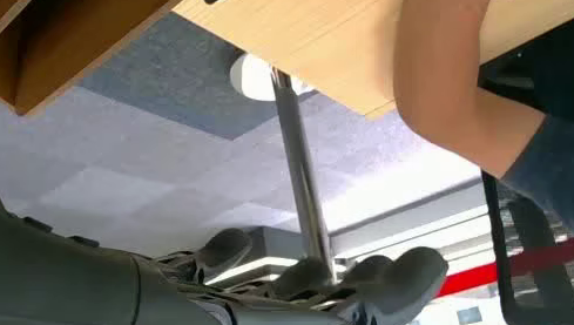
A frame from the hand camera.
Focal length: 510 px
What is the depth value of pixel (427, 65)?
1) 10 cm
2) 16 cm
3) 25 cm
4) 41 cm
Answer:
4
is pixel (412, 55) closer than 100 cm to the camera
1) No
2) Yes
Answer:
2
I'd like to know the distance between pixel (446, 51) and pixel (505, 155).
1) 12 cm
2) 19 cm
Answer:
1
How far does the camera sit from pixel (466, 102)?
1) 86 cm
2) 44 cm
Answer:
2
